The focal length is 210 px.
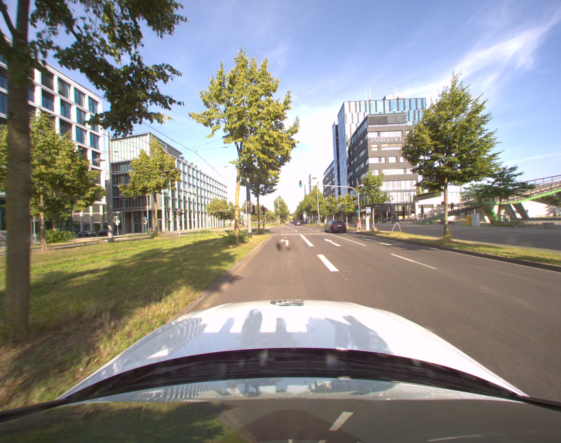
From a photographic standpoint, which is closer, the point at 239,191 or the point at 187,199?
the point at 239,191

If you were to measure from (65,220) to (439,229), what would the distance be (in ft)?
107

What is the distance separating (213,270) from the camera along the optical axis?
5.67 meters

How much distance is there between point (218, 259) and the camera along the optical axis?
7464mm

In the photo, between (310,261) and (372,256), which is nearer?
(310,261)

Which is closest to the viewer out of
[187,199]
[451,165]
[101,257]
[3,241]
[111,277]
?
[111,277]

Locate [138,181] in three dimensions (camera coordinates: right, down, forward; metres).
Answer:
(-14.13, -3.74, 20.27)

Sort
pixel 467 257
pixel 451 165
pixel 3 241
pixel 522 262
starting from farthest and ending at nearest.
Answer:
pixel 3 241, pixel 451 165, pixel 467 257, pixel 522 262

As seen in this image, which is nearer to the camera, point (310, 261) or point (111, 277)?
point (111, 277)

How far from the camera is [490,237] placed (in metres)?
14.7

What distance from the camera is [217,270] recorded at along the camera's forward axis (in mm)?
5891

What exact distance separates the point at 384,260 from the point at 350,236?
11610 mm

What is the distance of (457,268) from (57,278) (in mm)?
11607

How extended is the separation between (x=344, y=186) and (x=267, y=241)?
47.4ft

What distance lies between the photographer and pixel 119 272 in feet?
21.6

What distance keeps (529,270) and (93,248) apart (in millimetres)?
21374

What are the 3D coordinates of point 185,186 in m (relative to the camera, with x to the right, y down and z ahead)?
(-37.22, -12.61, 78.66)

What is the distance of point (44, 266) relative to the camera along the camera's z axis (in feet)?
24.7

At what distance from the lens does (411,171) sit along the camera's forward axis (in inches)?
518

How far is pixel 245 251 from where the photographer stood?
9026 mm

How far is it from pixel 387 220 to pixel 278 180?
3978cm

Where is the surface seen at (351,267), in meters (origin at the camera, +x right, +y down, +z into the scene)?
(2.07, 1.45, 6.51)

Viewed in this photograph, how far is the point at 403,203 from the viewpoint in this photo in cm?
5498
